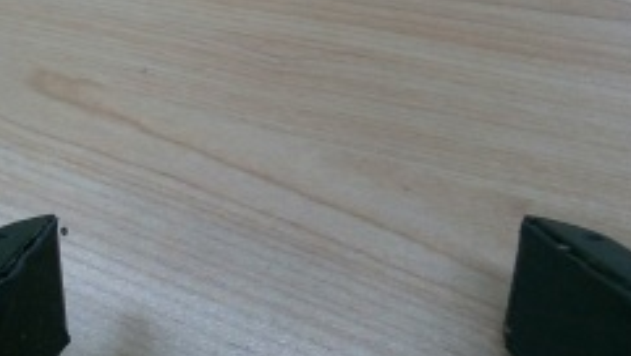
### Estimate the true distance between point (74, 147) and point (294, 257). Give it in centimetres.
5.8

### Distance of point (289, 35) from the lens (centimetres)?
14.3

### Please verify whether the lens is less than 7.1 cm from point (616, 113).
no

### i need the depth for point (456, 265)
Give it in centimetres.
11.5

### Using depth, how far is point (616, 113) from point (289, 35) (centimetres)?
7.4

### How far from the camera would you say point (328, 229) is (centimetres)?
11.8

